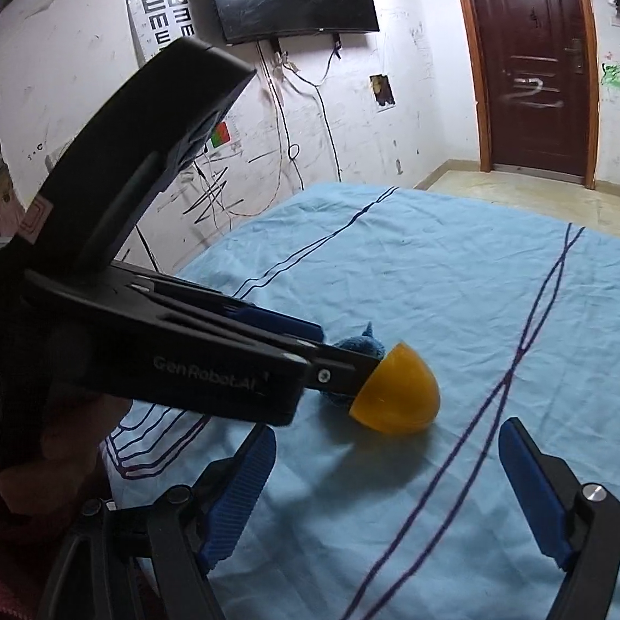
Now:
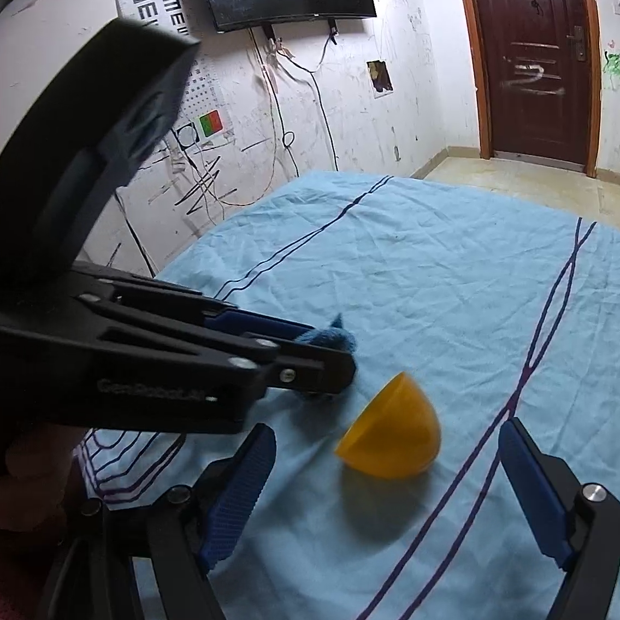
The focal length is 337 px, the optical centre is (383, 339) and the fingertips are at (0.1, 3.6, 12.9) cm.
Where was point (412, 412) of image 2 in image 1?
[415, 376]
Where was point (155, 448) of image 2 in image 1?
[180, 426]
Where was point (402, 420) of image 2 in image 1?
[406, 384]
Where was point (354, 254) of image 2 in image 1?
[364, 256]
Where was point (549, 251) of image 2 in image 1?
[540, 252]
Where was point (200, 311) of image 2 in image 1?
[223, 306]
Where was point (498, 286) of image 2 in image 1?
[494, 283]
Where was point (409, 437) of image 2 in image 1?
[413, 399]
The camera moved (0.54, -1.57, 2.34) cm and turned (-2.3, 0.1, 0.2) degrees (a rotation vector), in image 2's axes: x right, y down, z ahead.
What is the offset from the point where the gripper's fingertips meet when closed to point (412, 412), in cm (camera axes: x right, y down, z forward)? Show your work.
Same point in image 1: (415, 376)
Lens distortion: small
Corrected for the turn = (415, 376) rotated by (2.3, -0.1, -0.2) degrees = (414, 362)
Parallax in y = 362 - 412 = -50 px
Pixels from centre = 362 - 339 = 23 px
Depth = (focal length · move down - pixels from centre · move ahead) / parallax = (337 · (-1.57) - 23 · 2.34) / (-50) = (-529.09 - 53.82) / (-50) = -582.91 / (-50) = 11.7 cm
Right of the camera = (x - centre x) · depth / focal length = (412 - 383) · 11.7 / 337 = 1.0 cm
Down from the camera = (y - centre y) · depth / focal length = (412 - 339) · 11.7 / 337 = 2.5 cm
Offset = (right, down, depth) - fingertips = (1.0, 2.5, 11.7) - (0.1, 3.6, 12.9) = (0.9, -1.1, -1.2) cm
Is that point where the fingertips would close? maybe
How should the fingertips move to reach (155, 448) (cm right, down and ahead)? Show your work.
Same point in image 1: (180, 426)
Lens distortion: too large to triangulate
Depth by eye ≈ 15.3 cm
Right of the camera ≈ -13.1 cm
Down from the camera ≈ 6.3 cm
Offset = (right, down, depth) - fingertips = (-13.1, 6.3, 15.3) - (0.1, 3.6, 12.9) = (-13.2, 2.7, 2.4) cm
Is that point where the fingertips would close? no
